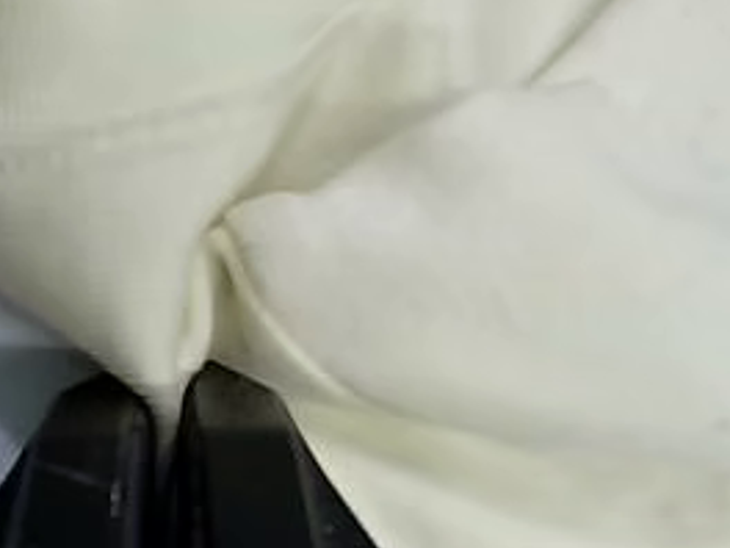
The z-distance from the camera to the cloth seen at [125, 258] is 8.2 centimeters.
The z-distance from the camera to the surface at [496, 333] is 10.2 centimeters.
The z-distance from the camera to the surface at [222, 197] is 8.9 centimeters.
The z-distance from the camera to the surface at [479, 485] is 10.7 centimeters.
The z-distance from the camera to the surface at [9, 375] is 8.2 centimeters.
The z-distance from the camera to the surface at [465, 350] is 10.0 centimeters.
